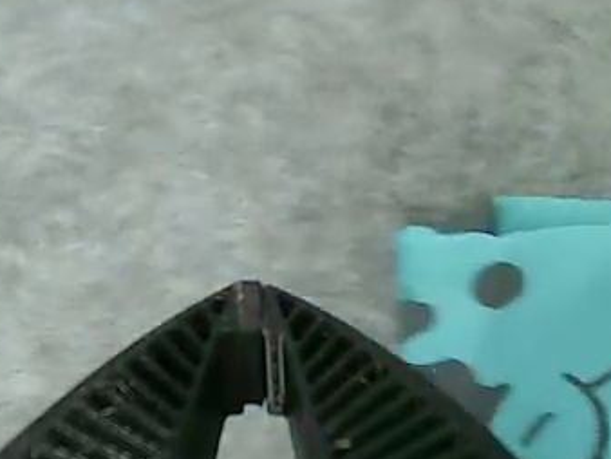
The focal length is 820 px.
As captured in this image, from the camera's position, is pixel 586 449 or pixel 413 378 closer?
pixel 413 378

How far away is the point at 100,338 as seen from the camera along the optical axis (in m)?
0.17

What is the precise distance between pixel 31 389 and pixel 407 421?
10.2 centimetres

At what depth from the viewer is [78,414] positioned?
0.10 meters

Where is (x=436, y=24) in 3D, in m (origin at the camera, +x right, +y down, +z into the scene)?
(0.029, -0.045, 0.177)

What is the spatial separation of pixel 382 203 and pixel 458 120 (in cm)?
2.5

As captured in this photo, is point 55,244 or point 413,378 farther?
point 55,244

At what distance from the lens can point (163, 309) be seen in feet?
0.57

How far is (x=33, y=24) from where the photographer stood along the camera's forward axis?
0.540ft

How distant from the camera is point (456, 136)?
0.592ft

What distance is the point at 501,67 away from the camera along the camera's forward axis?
180 millimetres

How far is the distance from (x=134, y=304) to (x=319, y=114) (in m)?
0.06

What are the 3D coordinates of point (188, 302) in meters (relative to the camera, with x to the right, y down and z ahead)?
(-0.025, 0.015, 0.176)

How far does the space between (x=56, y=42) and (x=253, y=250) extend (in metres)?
0.06

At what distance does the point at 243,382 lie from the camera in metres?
0.12

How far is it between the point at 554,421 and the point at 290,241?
6.5cm

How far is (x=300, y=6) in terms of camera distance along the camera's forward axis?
0.17 metres

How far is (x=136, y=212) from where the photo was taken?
17.2cm

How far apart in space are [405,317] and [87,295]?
68 mm

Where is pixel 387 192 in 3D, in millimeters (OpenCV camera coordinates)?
(18, -8, 179)
